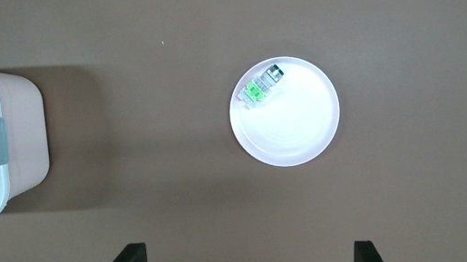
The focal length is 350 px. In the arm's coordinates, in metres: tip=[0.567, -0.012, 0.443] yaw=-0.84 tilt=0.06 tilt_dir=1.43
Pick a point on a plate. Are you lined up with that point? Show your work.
Plate: pixel (287, 131)
Spot straight below the gripper: (276, 138)
Offset right in the picture ≈ 0.019 m
Offset up in the picture ≈ 0.012 m
Picture right, in the arm's axes = (cos(yaw), sin(yaw)) = (cos(-0.84), sin(-0.84)) = (0.667, -0.745)
Picture up, in the arm's axes = (-sin(yaw), cos(yaw)) = (0.745, 0.667)
Move = offset right * picture right + offset up * picture up = 0.019 * (0.667, -0.745) + 0.012 * (0.745, 0.667) = (0.022, -0.006) m
Goal = tip + move = (0.567, -0.012) + (0.022, -0.006) = (0.589, -0.018) m
Length of the move = sqrt(0.022^2 + (-0.006)^2) = 0.023 m
Lined up (within 0.02 m)? 0.023 >= 0.02, so no
